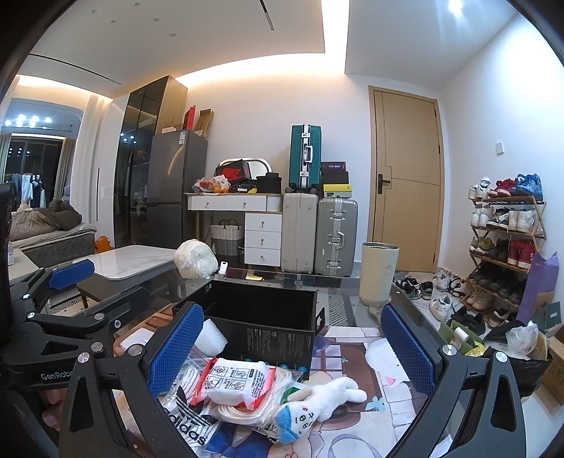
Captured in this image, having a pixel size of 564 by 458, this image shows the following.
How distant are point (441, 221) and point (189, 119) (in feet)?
10.34

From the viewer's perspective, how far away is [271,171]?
2253 millimetres

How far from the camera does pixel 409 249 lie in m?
2.19

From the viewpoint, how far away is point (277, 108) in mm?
2122

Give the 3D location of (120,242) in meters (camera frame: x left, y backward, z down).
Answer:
(2.321, -2.249, -0.023)

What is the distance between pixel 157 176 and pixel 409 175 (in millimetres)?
2724

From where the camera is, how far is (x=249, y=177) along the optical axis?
7.128 feet

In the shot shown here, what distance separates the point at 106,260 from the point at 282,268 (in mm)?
1424

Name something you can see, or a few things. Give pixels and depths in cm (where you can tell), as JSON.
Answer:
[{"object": "shoe rack", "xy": [504, 240]}, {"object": "open black box", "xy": [262, 313], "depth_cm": 33.3}, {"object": "red-edged white packet", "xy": [236, 382], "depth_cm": 14.8}, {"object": "cream cylinder bin", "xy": [379, 273], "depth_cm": 42.1}, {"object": "filled black bag", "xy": [518, 348]}]

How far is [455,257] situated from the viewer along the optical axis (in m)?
1.81

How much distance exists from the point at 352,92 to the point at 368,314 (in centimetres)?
250.4

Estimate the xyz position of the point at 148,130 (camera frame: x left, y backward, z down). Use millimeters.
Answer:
(1749, -1928, -1382)

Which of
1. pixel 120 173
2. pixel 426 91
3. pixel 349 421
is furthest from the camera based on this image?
pixel 120 173

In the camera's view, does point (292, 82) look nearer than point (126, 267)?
No

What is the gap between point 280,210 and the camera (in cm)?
190.1

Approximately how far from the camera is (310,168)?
1794 mm

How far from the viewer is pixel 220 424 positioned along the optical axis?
141 mm

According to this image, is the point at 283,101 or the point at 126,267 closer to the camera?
the point at 126,267
